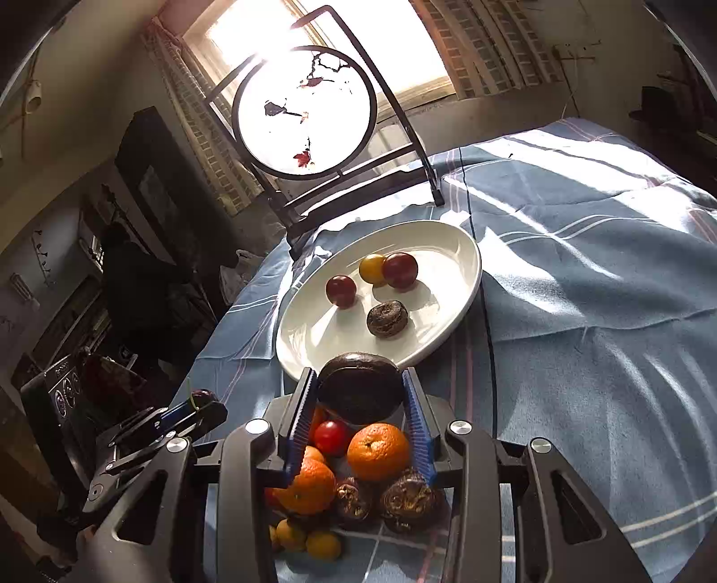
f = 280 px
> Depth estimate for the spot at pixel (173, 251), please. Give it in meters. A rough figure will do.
1.67 m
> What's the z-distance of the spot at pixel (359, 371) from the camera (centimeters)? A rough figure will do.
12 cm
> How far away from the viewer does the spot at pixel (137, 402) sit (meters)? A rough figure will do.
1.80 m
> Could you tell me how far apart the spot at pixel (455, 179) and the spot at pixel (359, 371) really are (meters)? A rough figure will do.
0.51 m
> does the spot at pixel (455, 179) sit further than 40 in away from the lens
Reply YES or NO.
NO
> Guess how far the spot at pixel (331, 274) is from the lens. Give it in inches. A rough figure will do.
16 in
